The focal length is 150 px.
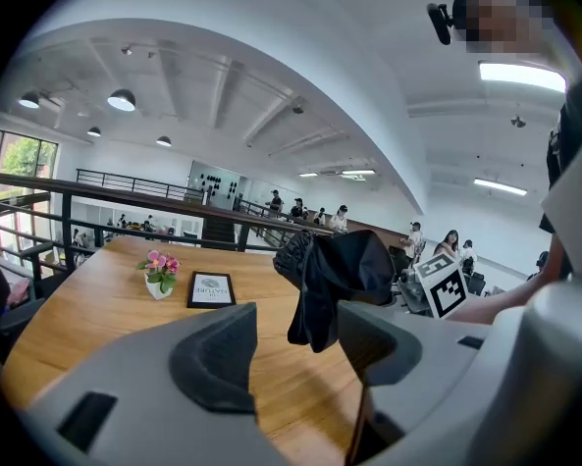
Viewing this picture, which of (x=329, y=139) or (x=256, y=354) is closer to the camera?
(x=256, y=354)

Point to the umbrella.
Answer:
(333,277)

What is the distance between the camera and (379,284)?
13.6cm

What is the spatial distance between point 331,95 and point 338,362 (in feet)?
5.597

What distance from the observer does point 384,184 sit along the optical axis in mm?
4140

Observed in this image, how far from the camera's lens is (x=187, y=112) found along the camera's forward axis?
3.310 m

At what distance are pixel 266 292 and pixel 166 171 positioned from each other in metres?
6.288

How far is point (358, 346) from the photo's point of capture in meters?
0.064

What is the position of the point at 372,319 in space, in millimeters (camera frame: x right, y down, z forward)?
(39, 41, 59)

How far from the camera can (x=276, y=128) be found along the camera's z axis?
391.0 centimetres

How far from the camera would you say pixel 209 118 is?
373.9 centimetres

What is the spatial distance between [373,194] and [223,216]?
15.684ft

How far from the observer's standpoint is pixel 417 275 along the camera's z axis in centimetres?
18.8

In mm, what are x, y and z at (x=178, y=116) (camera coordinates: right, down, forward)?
(-3721, -3803, 3395)

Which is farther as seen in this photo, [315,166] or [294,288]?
[315,166]

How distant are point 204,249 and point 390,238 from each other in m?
4.649

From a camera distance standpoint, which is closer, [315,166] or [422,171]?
[422,171]

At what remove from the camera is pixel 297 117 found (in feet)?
10.484
